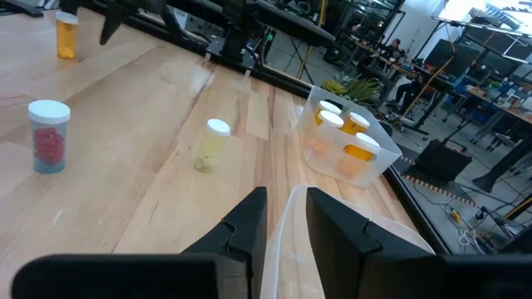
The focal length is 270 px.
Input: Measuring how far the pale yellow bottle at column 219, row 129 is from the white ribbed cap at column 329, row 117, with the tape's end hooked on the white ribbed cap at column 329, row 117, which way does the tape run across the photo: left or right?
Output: left
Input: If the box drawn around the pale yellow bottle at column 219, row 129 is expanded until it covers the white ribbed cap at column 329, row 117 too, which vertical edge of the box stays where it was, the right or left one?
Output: left
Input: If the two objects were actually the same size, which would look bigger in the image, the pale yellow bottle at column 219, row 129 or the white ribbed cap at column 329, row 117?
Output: the pale yellow bottle
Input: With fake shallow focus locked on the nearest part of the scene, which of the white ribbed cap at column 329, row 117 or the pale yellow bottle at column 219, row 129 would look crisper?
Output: the pale yellow bottle
